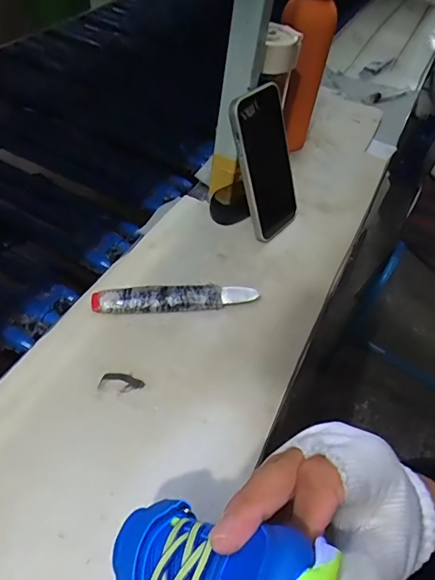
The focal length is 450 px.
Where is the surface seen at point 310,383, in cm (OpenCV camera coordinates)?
(28.1, 28.3, 134.6)

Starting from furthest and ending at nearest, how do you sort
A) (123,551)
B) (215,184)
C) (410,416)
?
(410,416), (215,184), (123,551)

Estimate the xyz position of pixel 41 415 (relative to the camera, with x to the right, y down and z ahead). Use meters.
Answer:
(-0.145, 0.103, 0.368)

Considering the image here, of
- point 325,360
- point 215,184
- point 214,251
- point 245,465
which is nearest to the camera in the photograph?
point 245,465

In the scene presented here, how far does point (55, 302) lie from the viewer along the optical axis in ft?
1.703

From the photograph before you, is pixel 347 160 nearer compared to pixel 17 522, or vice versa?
pixel 17 522

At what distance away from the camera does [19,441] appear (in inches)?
13.77

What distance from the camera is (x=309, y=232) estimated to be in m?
0.565

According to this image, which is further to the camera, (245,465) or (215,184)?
(215,184)

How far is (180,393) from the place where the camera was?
1.279 feet

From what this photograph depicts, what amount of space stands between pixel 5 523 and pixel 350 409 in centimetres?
116.9

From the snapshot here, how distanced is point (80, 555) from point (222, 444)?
12.8 centimetres

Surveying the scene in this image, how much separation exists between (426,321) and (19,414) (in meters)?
1.656

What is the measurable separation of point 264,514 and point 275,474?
2.1 cm

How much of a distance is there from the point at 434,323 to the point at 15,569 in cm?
170.6

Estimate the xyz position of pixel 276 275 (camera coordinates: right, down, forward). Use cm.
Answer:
(6.6, -1.6, 49.9)

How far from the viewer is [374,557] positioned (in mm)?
216

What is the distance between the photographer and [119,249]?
593 millimetres

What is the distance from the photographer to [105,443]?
1.162ft

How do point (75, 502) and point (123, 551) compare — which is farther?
point (75, 502)

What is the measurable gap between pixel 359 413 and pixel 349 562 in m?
1.107

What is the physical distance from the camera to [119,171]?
67.6 centimetres

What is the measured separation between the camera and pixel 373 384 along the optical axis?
1.410 m
